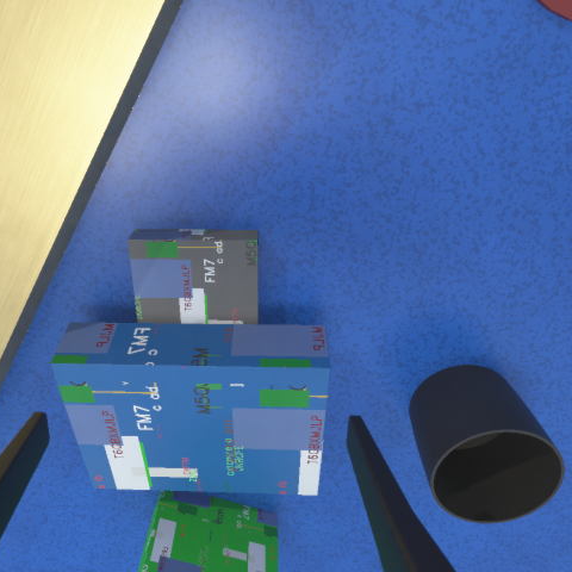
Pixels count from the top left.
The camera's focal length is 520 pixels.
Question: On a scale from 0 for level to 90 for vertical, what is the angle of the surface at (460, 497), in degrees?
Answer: 89

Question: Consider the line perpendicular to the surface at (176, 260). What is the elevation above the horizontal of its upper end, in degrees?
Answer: 90

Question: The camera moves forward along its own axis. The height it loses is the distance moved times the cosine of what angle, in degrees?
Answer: 26

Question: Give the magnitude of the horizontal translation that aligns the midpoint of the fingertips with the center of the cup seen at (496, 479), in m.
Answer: 0.15

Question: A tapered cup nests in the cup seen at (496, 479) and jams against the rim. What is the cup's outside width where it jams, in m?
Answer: 0.06

